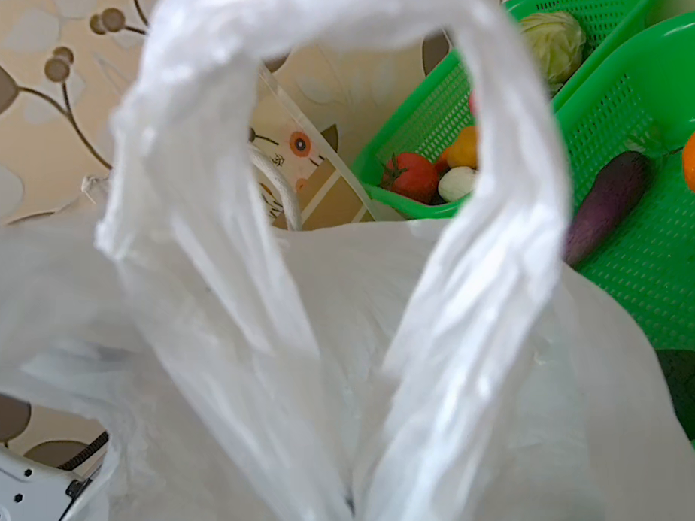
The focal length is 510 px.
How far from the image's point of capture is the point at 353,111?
81.8cm

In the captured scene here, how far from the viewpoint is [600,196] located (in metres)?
0.454

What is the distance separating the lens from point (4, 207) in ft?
2.093

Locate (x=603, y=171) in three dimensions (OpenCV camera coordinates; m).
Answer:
(0.239, -0.079, 0.464)

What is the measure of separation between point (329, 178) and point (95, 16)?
0.366 m

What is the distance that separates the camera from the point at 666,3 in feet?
1.818

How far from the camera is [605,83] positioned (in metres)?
0.472

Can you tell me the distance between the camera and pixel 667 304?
397mm

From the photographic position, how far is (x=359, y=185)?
22.82 inches

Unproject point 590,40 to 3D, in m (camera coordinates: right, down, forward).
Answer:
(0.318, -0.270, 0.642)

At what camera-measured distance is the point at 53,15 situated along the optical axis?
60.8 centimetres

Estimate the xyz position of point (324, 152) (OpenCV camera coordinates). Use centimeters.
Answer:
(-2.4, -11.2, 55.6)

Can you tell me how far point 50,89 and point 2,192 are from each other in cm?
13.4

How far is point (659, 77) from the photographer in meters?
0.474
